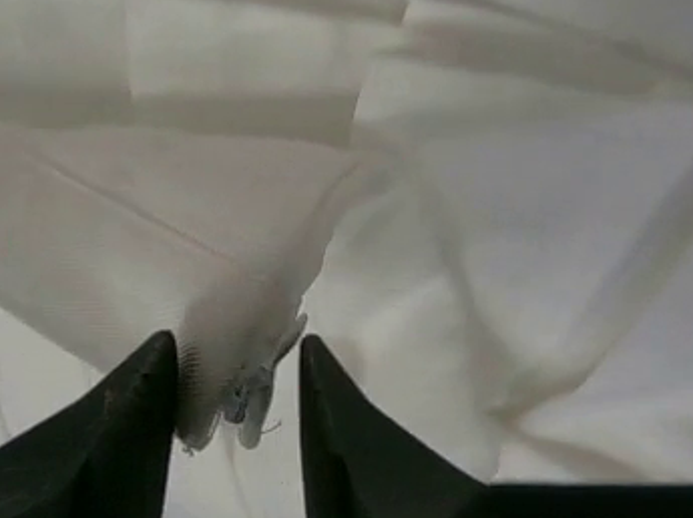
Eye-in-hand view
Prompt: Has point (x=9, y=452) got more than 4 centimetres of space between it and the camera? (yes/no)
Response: Yes

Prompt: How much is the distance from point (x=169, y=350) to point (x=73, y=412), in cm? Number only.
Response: 3.6

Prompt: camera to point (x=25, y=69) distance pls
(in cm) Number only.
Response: 21.8

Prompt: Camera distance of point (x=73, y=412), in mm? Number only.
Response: 102

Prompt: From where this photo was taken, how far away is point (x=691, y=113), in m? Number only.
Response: 0.180

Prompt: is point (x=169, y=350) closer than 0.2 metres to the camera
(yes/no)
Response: Yes

